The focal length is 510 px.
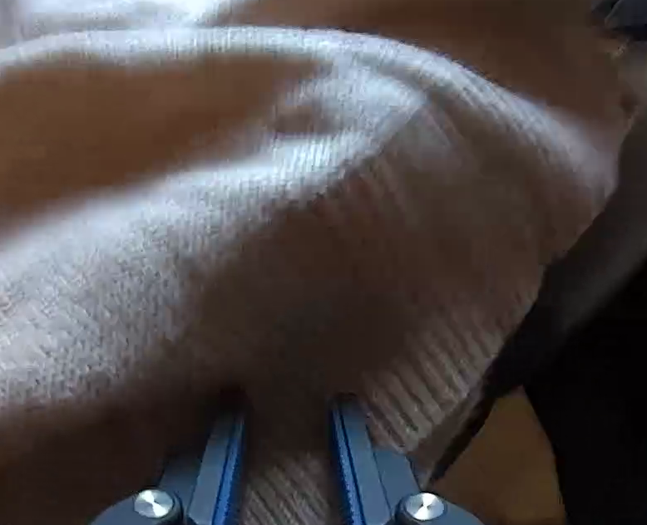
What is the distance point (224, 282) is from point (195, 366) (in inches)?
0.72

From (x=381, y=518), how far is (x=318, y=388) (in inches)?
1.64

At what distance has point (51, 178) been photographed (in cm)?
11.8

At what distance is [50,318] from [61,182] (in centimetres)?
4.2

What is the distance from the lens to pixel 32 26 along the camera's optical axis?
6.50 inches

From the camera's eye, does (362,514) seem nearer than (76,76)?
Yes

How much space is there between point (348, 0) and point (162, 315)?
0.12 metres

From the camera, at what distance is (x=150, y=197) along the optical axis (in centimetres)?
11.2

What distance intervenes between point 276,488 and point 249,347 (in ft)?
0.11

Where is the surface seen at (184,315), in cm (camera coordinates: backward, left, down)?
(-9.9, 2.8, 1.1)

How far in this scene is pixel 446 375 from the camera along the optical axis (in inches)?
4.96

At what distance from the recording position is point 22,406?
8.3 centimetres

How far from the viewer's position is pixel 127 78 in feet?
0.39

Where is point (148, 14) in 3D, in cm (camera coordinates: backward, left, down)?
(-17.7, 6.8, -9.9)

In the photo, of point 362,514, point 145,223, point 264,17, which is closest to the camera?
point 362,514

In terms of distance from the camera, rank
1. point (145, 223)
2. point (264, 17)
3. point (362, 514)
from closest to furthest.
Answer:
point (362, 514), point (145, 223), point (264, 17)

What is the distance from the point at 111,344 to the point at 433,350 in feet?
0.25

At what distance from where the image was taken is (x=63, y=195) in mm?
117

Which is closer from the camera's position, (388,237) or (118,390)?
(118,390)

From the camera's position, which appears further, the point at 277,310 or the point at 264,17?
the point at 264,17

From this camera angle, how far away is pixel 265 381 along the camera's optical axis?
0.11 meters

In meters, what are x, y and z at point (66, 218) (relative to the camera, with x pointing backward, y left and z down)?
(-0.111, 0.061, -0.011)

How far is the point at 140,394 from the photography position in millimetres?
95
